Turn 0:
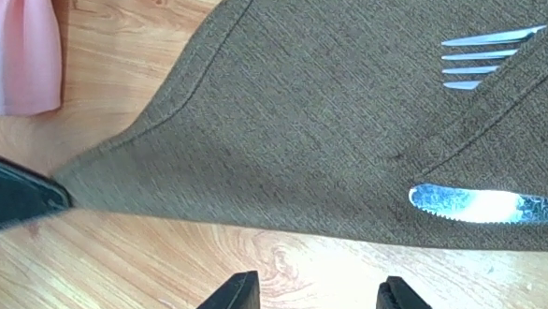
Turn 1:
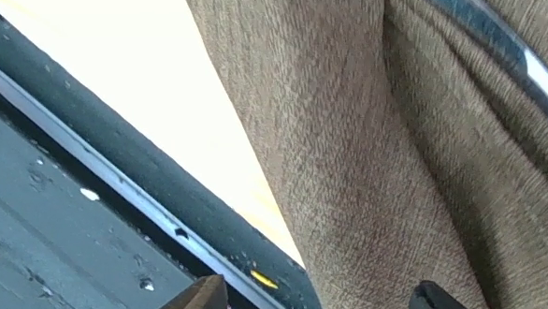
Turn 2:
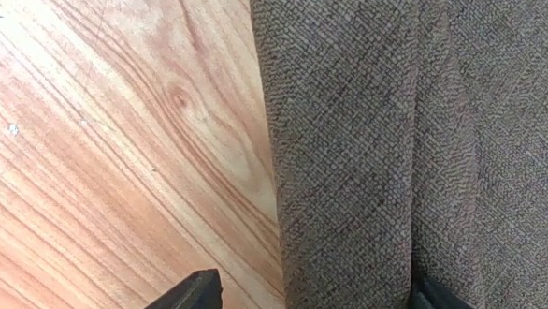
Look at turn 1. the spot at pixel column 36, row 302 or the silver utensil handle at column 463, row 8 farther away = the spot at pixel column 36, row 302
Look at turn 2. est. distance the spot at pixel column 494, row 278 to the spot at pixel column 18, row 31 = 146mm
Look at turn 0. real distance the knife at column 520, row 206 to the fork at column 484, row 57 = 58mm
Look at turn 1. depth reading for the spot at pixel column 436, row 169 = 175mm
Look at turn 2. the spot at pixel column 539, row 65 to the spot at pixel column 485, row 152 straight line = 29mm
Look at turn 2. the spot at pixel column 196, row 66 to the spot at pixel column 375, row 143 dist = 53mm
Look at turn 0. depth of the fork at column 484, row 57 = 228mm
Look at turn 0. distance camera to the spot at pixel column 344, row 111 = 264mm
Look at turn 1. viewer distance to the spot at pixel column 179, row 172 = 240mm
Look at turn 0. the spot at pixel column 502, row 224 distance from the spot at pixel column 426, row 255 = 33mm
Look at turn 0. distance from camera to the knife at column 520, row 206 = 212mm
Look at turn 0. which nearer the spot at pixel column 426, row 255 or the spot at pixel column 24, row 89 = the spot at pixel column 426, row 255
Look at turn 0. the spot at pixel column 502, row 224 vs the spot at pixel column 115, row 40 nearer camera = the spot at pixel column 502, row 224
